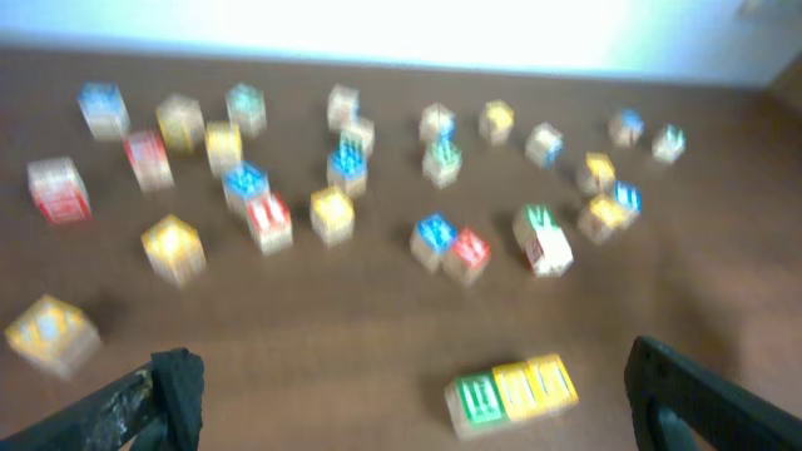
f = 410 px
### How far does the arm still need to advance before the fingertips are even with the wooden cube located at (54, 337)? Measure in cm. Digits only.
12.9

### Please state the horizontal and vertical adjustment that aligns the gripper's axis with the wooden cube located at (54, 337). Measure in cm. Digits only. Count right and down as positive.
-22.2, 10.5

